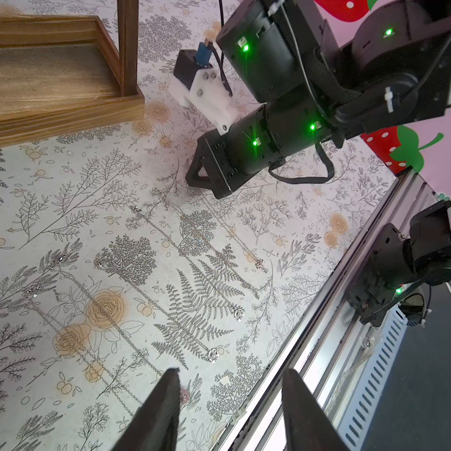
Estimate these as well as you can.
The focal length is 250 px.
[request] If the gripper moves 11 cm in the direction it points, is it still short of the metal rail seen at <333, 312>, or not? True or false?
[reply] True.
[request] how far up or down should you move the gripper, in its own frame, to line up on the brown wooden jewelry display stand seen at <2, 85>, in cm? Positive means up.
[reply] 10.2
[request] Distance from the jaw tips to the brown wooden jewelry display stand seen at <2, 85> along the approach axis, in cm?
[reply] 30.5
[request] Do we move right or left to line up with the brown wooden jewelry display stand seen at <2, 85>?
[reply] left
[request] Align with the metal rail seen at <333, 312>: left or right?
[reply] right
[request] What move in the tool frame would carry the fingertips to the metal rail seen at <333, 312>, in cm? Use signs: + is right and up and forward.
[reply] 14.4, -18.0, 22.4
